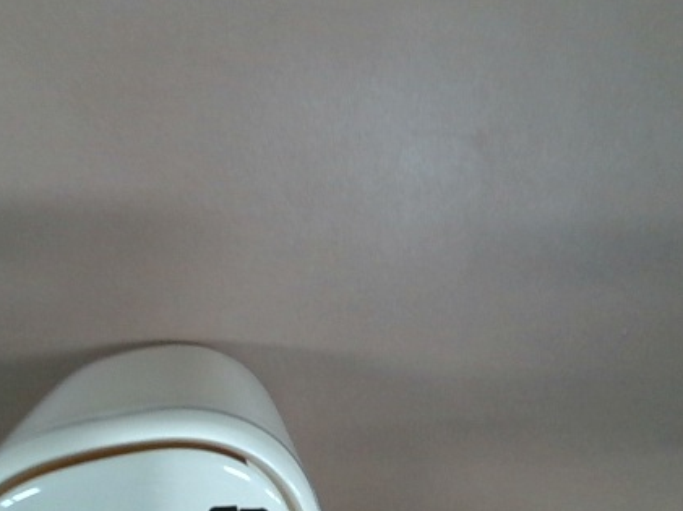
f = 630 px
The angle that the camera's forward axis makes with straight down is 14 degrees.
